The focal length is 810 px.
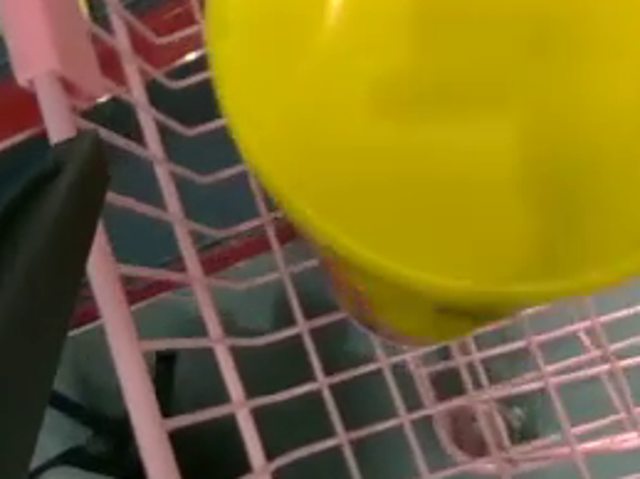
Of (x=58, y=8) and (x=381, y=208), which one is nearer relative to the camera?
(x=381, y=208)

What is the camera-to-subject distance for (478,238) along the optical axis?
8.0cm

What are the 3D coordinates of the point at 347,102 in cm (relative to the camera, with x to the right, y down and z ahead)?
(0.3, -1.4, 8.0)

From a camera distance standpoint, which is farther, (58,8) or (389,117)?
(58,8)

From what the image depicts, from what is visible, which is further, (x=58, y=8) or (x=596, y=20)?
(x=58, y=8)

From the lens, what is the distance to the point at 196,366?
0.956 metres

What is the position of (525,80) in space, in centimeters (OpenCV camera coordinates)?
(2.1, -1.6, 8.1)

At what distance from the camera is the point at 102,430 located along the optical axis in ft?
3.140

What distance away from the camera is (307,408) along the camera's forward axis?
0.928 metres

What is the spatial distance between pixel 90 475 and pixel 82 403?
0.218 metres

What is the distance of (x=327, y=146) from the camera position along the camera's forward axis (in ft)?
0.264

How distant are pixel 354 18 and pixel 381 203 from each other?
19 mm

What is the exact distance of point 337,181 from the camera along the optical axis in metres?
0.080

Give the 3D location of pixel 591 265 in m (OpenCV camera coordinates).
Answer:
(0.027, 0.003, 0.080)

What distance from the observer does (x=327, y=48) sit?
3.18 inches

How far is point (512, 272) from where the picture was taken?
8.0 cm

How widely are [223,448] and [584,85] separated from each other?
87.3 centimetres

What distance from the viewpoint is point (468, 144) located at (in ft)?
0.261
